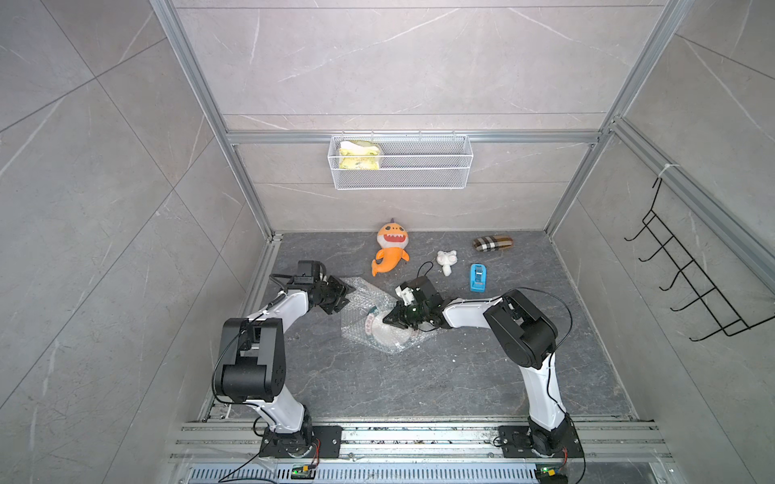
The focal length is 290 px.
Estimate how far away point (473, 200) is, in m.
1.143
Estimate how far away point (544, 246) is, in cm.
119.2
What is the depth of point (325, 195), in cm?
112.4
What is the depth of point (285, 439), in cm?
65.7
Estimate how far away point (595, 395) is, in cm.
82.6
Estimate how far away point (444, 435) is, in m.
0.765
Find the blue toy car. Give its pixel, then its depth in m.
(479, 276), 1.041 m
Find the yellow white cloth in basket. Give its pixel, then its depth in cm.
(355, 155), 88.8 cm
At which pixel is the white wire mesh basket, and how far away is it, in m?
(356, 163), 0.882 m
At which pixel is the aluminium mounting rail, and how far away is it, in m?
(191, 441), 0.766 m
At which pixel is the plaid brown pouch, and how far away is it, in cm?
(492, 243), 114.2 cm
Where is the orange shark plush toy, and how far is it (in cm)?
(392, 236), 110.0 cm
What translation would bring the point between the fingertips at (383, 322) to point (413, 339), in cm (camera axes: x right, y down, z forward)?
9.5, 4.3, -4.8
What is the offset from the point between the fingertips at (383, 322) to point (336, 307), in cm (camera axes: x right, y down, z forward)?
-13.4, -6.5, -9.8
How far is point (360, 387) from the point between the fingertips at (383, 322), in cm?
20.7
